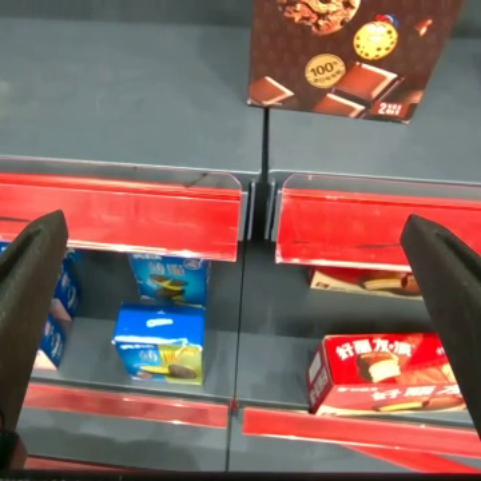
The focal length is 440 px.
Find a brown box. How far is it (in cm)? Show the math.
Pixel: (349, 54)
Endpoints: (250, 61), (437, 61)
Span in the image = 437 - 250 = 187 px
True span ~ 9.1 cm
Distance from the camera = focal length * true span / span in the image = 440 * 9.1 / 187 = 21.4 cm
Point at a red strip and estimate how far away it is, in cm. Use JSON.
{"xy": [22, 207], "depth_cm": 23.9}
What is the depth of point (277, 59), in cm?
22.4
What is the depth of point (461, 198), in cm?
21.5
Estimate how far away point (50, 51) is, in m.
0.295
